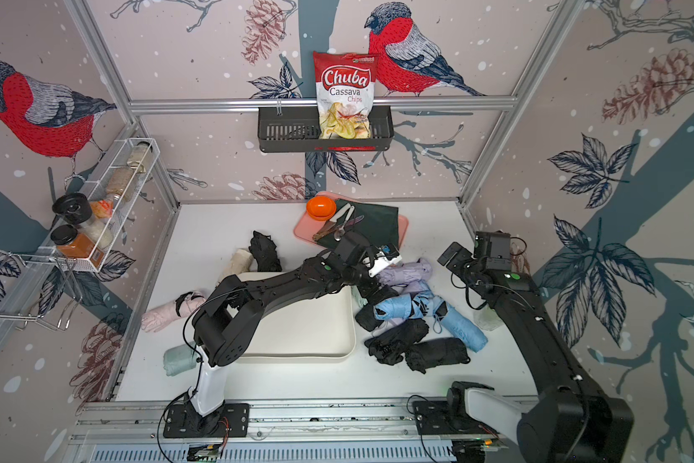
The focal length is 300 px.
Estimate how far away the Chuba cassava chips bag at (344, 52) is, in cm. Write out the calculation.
Edges: (313, 51), (376, 53)
Physical span ~ 17.5 cm
Span in pixels = sqrt((376 - 313)**2 + (53 - 51)**2) = 63 px
Depth = focal length * physical span / span in pixels = 300 * 17.5 / 63 = 83.3 cm
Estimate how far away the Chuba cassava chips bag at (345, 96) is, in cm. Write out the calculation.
Edges: (345, 53), (345, 139)
Physical span ~ 23.2 cm
Span in pixels = 139 - 53 = 86 px
Depth = focal length * physical span / span in pixels = 300 * 23.2 / 86 = 80.9 cm
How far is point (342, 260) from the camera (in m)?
0.69
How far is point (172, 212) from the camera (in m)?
1.27
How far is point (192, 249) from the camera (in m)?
1.07
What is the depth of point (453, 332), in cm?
86.2
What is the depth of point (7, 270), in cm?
59.5
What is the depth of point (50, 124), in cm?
69.2
